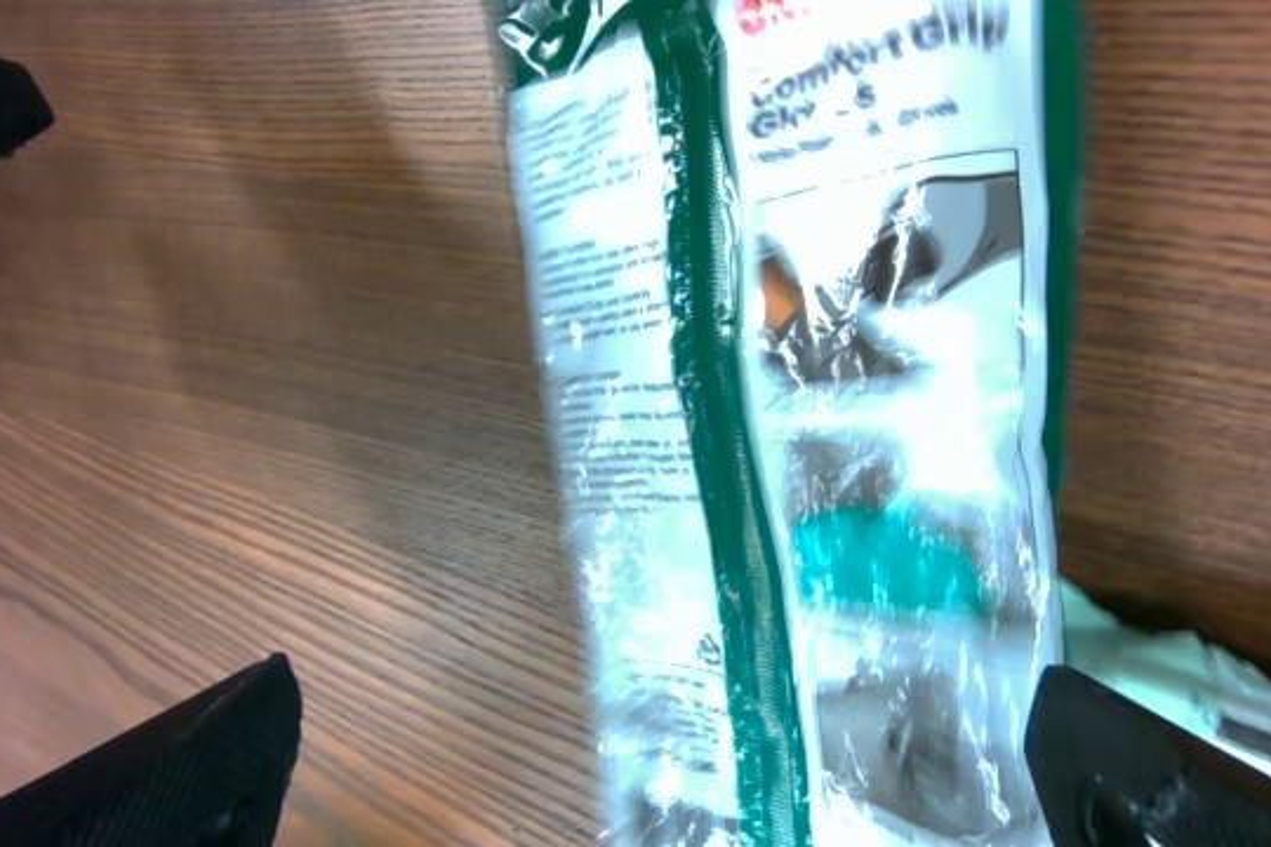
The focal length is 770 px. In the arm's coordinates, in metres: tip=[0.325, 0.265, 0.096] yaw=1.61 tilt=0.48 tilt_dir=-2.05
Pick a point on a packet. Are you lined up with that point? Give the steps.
Packet: at (829, 210)
Going straight down, the gripper lands at: (818, 516)
Gap right in the picture ≈ -0.001 m
Gap up in the picture ≈ 0.066 m
Picture right, in the arm's axes = (cos(yaw), sin(yaw)) = (cos(1.61), sin(1.61)) = (-0.039, 0.999)
Picture up, in the arm's axes = (-sin(yaw), cos(yaw)) = (-0.999, -0.039)
Move = gap right × picture right + gap up × picture up = -0.001 × (-0.039, 0.999) + 0.066 × (-0.999, -0.039) = (-0.066, -0.004) m
New position = tip + move = (0.325, 0.265) + (-0.066, -0.004) = (0.259, 0.261) m
Length of the move = √((-0.066)² + (-0.004)²) = 0.066 m
Lined up (within 0.02 m)? 0.066 ≥ 0.02, so no
